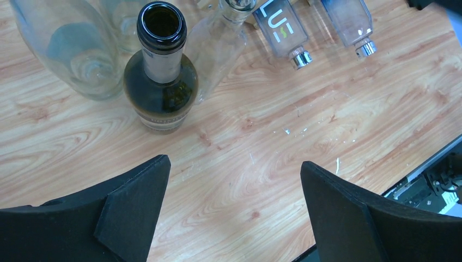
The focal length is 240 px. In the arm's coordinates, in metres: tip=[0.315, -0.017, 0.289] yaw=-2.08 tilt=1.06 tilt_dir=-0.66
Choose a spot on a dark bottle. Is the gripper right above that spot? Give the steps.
Dark bottle: pixel (159, 75)
Spot straight below the gripper: (193, 167)
Offset right in the picture ≈ -0.052 m
Offset up in the picture ≈ 0.066 m
Picture right, in the arm's axes = (cos(yaw), sin(yaw)) = (cos(-2.08), sin(-2.08)) = (-0.487, -0.873)
Picture up, in the arm's axes = (-sin(yaw), cos(yaw)) = (0.873, -0.487)
Move = offset right × picture right + offset up × picture up = -0.052 × (-0.487, -0.873) + 0.066 × (0.873, -0.487) = (0.083, 0.013) m
New position = tip + move = (0.315, -0.017) + (0.083, 0.013) = (0.398, -0.004) m
Distance to move = √(0.083² + 0.013²) = 0.084 m
Lined up (within 0.02 m)? 0.084 ≥ 0.02, so no
